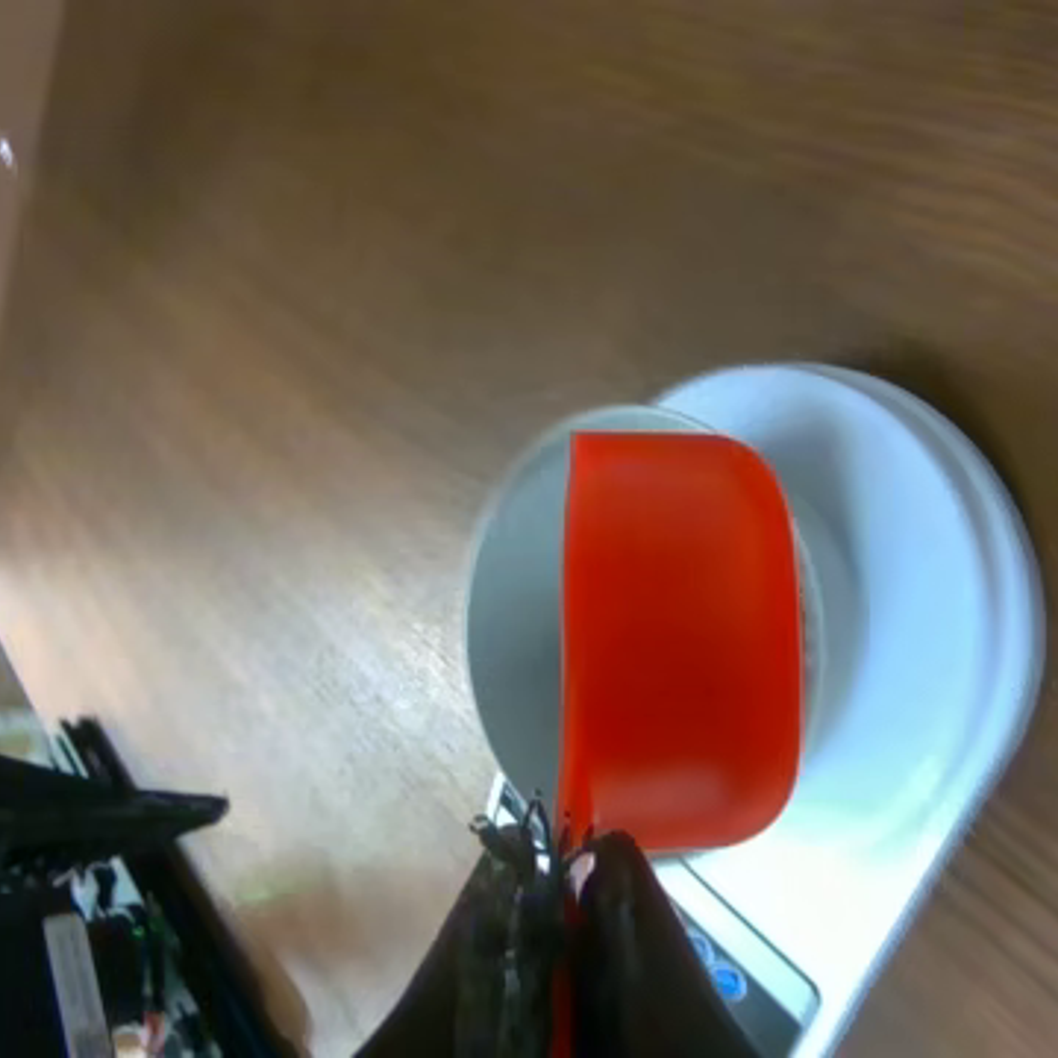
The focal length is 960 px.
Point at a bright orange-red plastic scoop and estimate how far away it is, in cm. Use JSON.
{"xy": [683, 612], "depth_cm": 11.6}
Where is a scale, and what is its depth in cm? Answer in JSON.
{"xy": [924, 612], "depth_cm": 24.4}
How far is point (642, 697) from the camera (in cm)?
11.2
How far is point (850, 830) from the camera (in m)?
0.26
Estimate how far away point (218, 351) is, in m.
0.58
